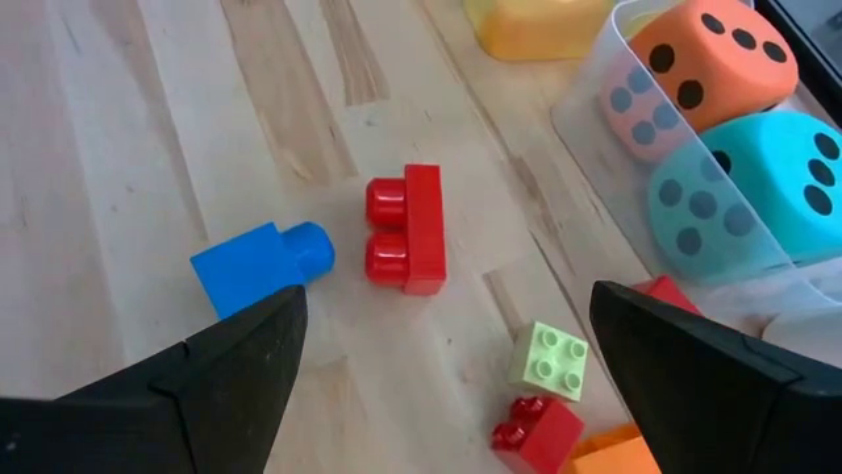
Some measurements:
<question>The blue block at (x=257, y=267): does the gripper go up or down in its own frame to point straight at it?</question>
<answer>In gripper coordinates, pointing straight at the blue block at (x=257, y=267) requires the gripper to move down.</answer>
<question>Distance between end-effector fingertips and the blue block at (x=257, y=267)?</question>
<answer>It's 11.1 cm.</answer>
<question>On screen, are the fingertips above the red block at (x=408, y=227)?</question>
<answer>No.</answer>
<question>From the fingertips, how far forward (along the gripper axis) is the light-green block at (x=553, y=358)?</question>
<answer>Roughly 8.4 cm ahead of the tips.</answer>
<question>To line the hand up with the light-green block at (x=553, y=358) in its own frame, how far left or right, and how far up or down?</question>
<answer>It's 5.6 cm to the right and 7.9 cm down in the gripper's frame.</answer>
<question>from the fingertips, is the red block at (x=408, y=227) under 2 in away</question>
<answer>no</answer>
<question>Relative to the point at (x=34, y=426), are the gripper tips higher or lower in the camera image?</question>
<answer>The gripper tips are higher in the camera image.</answer>
